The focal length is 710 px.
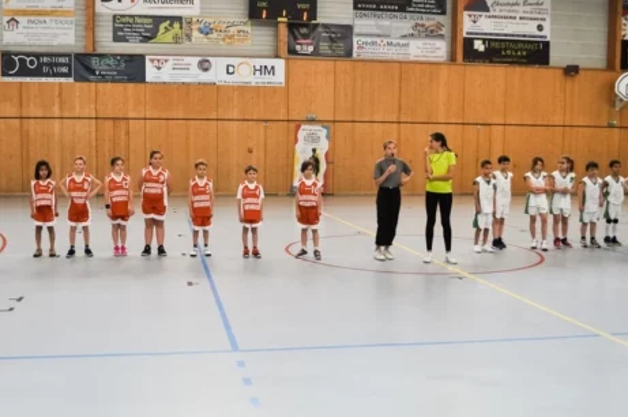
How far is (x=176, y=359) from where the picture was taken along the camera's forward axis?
5507 mm

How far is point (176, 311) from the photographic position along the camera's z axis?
7157mm

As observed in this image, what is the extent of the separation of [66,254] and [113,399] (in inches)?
264

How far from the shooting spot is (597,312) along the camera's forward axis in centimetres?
735

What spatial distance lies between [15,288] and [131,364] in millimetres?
3556

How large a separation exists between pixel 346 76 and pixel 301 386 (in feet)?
63.4

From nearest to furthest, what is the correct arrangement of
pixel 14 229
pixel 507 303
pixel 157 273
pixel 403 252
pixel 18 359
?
pixel 18 359 → pixel 507 303 → pixel 157 273 → pixel 403 252 → pixel 14 229

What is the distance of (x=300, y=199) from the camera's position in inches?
416

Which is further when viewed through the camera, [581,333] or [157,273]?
[157,273]

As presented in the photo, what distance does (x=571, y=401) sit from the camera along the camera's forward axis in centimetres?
473

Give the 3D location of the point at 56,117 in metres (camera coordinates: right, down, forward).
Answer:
(-7.92, -2.79, 21.59)

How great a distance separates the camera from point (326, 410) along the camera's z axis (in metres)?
4.48

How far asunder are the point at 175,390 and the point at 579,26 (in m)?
24.2

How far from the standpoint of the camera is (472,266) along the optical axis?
1023 cm

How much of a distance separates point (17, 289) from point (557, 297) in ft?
20.2

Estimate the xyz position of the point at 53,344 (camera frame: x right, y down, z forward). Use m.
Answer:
(-2.18, 1.14, 5.88)

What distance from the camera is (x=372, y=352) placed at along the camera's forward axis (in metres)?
5.81

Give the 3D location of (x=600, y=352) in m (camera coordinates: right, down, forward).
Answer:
(2.31, 1.17, 5.90)

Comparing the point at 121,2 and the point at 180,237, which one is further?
the point at 121,2

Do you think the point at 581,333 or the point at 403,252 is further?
the point at 403,252

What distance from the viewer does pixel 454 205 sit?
2097cm

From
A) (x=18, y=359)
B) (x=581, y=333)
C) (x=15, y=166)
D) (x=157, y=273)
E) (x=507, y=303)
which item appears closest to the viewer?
(x=18, y=359)

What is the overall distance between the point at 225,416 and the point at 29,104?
19448 millimetres
